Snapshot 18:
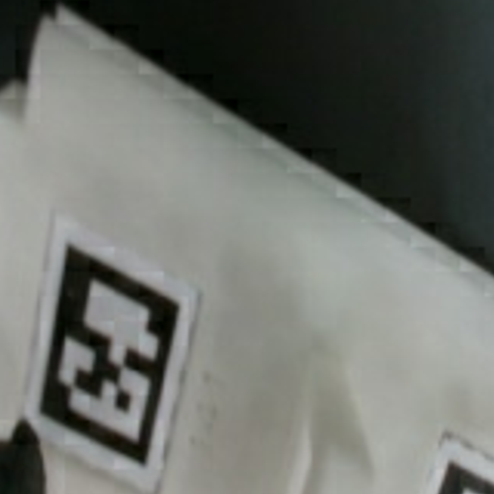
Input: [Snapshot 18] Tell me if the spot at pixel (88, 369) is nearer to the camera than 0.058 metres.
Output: nope
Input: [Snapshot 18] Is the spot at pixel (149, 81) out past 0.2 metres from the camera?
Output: nope
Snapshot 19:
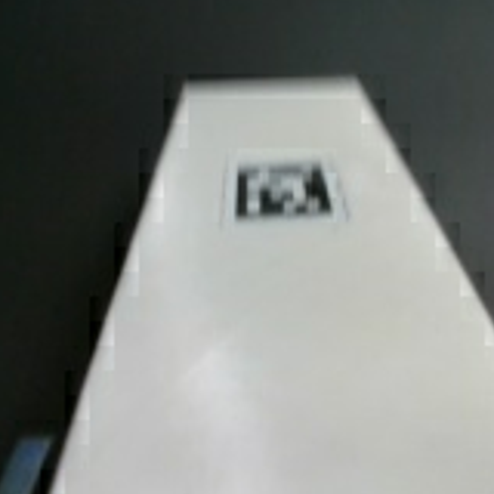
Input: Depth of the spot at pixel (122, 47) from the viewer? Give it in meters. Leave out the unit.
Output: 0.195
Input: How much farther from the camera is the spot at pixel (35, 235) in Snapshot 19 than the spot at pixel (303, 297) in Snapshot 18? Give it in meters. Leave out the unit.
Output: 0.067
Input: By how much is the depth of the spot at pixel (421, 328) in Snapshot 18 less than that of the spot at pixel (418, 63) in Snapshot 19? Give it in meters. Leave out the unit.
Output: 0.164
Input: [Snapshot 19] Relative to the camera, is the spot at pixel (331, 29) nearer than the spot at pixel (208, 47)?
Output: nope
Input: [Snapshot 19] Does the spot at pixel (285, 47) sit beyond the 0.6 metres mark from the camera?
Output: nope
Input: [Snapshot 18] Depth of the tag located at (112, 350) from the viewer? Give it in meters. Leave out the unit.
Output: 0.093
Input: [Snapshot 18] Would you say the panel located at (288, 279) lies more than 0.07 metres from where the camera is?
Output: yep
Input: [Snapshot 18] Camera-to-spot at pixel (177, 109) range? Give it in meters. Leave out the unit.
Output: 0.086
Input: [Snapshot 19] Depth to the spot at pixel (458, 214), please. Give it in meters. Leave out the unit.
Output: 0.226
